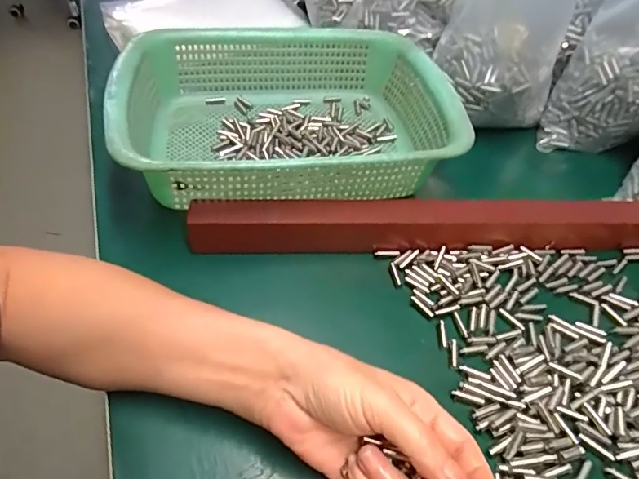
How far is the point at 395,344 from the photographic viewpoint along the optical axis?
0.338m

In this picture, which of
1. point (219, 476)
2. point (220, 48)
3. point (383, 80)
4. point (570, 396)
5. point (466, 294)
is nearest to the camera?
point (219, 476)

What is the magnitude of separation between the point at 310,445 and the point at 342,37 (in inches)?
15.76

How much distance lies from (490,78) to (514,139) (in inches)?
3.76

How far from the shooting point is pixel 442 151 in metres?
0.362

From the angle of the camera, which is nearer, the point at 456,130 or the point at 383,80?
the point at 456,130

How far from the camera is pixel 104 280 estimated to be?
0.294 meters

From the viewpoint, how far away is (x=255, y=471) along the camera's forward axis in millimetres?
275

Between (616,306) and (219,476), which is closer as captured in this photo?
(219,476)

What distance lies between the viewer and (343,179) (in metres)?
0.371

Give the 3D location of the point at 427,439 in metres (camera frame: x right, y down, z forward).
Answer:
(0.052, 0.096, 0.230)

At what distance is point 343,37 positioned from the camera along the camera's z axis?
480 mm

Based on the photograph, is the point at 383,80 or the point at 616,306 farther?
the point at 383,80

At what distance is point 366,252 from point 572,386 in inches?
6.72

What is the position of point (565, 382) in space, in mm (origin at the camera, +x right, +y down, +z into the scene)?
(165, 95, 321)

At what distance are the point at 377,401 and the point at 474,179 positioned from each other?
1.143 feet

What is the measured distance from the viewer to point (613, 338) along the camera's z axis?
0.348 metres

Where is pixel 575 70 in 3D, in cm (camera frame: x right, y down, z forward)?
(26.7, -17.8, 47.2)

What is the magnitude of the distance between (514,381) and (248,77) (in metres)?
0.385

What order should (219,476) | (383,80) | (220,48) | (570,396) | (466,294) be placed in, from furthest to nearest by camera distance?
(383,80) → (220,48) → (466,294) → (570,396) → (219,476)

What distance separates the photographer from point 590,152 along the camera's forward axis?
1.637ft

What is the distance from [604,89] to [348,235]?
0.303 m

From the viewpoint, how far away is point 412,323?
0.349 m
